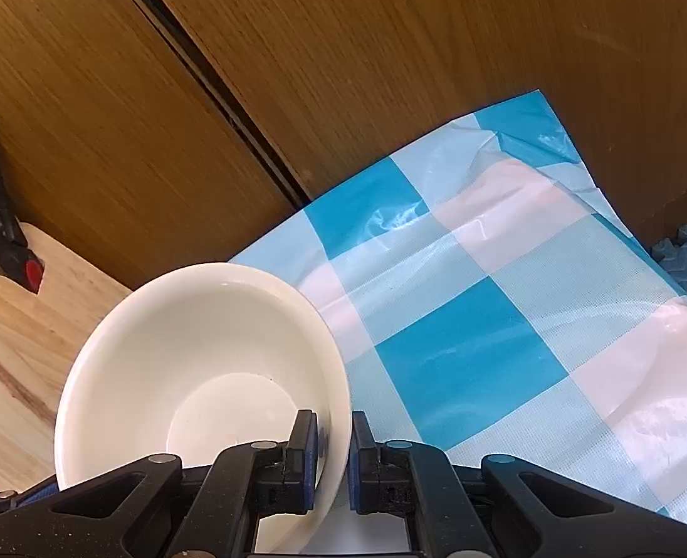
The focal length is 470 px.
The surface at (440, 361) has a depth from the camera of 171 millimeters.
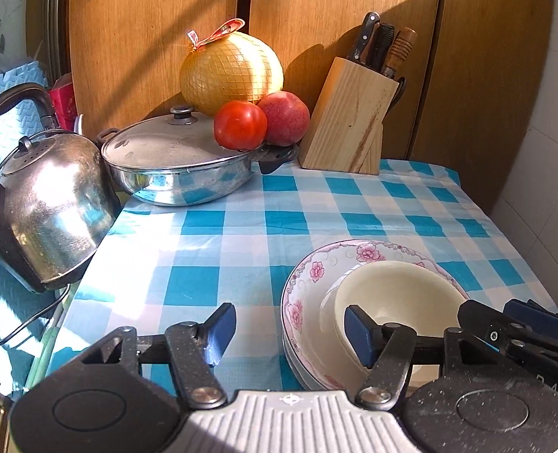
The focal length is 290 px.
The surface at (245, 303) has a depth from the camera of 276 millimeters.
